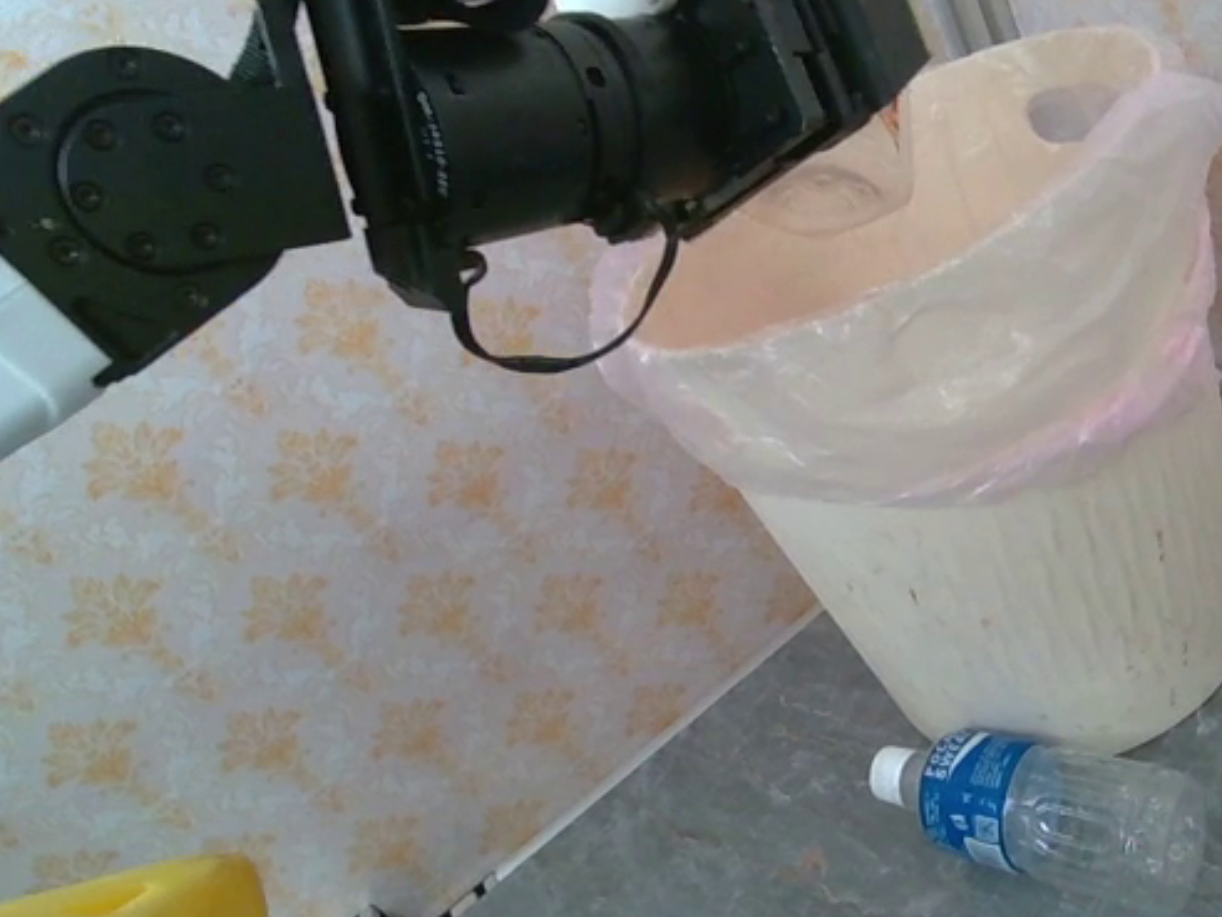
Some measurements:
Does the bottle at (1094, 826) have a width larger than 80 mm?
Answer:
No
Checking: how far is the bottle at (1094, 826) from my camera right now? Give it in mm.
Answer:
424 mm
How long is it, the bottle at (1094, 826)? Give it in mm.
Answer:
163 mm
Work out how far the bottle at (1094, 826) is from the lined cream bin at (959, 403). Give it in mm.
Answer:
202 mm
